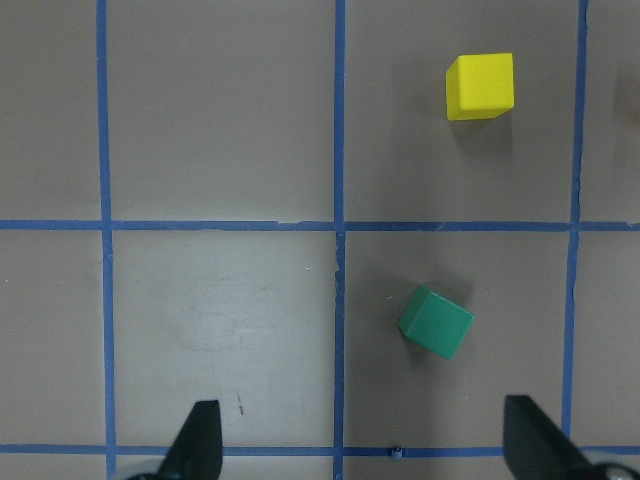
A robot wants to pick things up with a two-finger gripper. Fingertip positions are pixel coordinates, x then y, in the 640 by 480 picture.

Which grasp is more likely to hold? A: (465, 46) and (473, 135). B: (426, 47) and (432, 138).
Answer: A

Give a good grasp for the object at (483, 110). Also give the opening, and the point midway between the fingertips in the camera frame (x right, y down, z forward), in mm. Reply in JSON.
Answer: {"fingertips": [[472, 53], [483, 128]], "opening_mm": 73, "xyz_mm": [150, -146, 449]}

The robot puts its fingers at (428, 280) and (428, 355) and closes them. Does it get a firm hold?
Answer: Yes

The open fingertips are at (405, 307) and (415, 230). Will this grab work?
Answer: No

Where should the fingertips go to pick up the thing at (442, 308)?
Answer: [[420, 354], [441, 279]]

